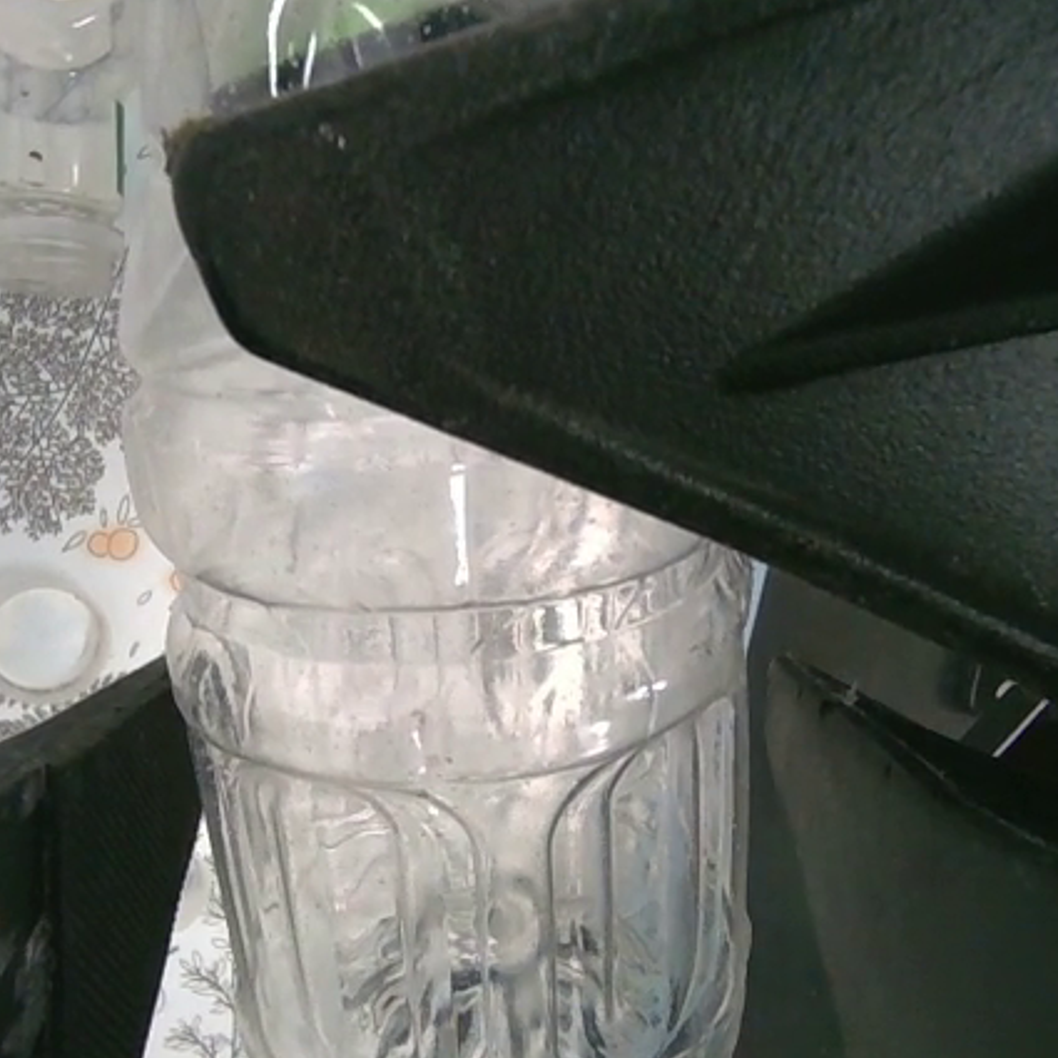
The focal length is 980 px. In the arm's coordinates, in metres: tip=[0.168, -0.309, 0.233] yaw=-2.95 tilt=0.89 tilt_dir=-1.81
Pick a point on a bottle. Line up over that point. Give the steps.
Bottle: at (48, 21)
Going straight down, the gripper lands at: (204, 555)
Offset right in the image ≈ -0.049 m
Offset up in the image ≈ 0.156 m
Image right, in the arm's axes = (cos(yaw), sin(yaw)) = (cos(-2.95), sin(-2.95)) = (-0.982, -0.190)
Image up, in the arm's axes = (-sin(yaw), cos(yaw)) = (0.190, -0.982)
Move = offset right × image right + offset up × image up = -0.049 × (-0.982, -0.190) + 0.156 × (0.190, -0.982) = (0.078, -0.144) m
Goal = tip + move = (0.168, -0.309) + (0.078, -0.144) = (0.246, -0.453) m
Distance to move = √(0.078² + (-0.144)²) = 0.164 m
Lined up before the move (within 0.02 m)? 0.164 ≥ 0.02, so no
